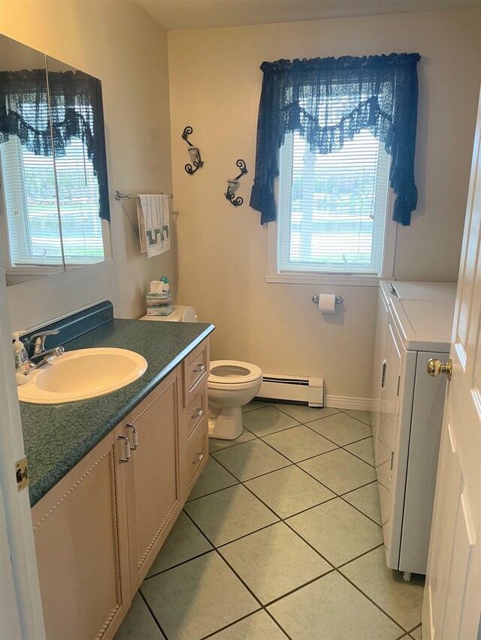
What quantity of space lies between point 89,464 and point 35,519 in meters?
0.23

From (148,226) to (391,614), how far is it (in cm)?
215

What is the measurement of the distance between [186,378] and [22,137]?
111 centimetres

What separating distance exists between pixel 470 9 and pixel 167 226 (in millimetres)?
2135

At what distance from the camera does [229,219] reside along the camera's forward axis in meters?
3.27

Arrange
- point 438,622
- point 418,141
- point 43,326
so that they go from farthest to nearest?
point 418,141
point 43,326
point 438,622

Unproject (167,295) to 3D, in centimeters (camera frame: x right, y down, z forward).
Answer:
(-44, -15, 284)

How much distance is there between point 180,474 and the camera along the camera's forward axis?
2.07 meters

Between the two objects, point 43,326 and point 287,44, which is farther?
point 287,44

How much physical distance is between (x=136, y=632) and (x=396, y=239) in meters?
2.52

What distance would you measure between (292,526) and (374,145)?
89.2 inches

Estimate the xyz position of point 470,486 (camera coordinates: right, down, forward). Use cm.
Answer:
(46, 34, 96)

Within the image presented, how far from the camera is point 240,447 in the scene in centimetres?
284

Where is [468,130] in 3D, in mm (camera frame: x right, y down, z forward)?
(1352, -1127, 2820)

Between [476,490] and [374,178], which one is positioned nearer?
[476,490]

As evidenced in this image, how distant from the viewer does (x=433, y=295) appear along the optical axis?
2.48 m

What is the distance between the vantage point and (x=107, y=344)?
202 centimetres

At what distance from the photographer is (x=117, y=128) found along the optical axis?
247 cm

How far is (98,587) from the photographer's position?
1.37 metres

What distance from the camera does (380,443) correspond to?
2.37m

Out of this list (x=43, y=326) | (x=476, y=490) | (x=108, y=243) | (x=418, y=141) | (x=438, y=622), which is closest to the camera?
(x=476, y=490)

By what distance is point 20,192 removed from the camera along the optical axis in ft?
5.62

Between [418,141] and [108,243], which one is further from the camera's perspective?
[418,141]
